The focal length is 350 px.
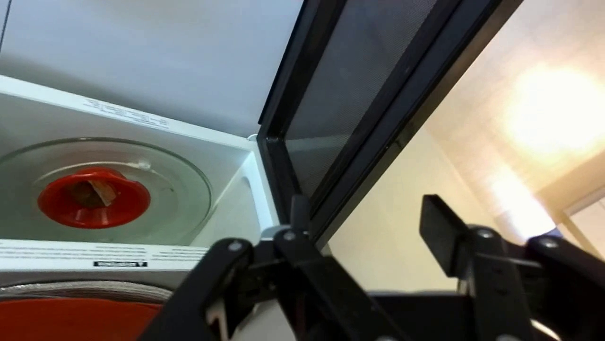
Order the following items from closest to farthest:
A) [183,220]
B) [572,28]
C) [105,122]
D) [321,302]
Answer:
1. [321,302]
2. [105,122]
3. [183,220]
4. [572,28]

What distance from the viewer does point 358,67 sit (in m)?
0.43

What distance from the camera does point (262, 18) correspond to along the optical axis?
51.7cm

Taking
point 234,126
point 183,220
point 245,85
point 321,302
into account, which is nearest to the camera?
point 321,302

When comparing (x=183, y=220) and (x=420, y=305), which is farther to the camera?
(x=183, y=220)

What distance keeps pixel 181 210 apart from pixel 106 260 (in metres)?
0.33

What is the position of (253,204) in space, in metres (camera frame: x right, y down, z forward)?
(-0.096, 0.058, 0.641)

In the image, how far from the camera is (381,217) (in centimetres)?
73.8

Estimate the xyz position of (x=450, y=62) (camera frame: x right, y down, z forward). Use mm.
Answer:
(118, -90, 283)

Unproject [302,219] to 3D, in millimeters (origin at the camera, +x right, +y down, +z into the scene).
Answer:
(-1, 19, 138)

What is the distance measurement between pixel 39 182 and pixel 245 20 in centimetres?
40.7

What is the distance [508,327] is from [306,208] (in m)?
0.09

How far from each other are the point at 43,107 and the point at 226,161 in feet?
0.94

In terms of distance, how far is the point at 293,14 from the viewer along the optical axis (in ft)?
1.72

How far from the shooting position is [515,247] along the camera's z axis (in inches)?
4.91

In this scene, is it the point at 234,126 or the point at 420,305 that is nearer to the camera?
the point at 420,305

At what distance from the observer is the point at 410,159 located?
1076 millimetres

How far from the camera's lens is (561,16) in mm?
1658

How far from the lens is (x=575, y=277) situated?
0.10 metres

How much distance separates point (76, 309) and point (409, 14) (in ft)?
1.54

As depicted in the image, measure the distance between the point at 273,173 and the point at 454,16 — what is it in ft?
1.28

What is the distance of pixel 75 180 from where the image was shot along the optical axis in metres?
0.55

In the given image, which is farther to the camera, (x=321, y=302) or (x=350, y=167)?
(x=350, y=167)
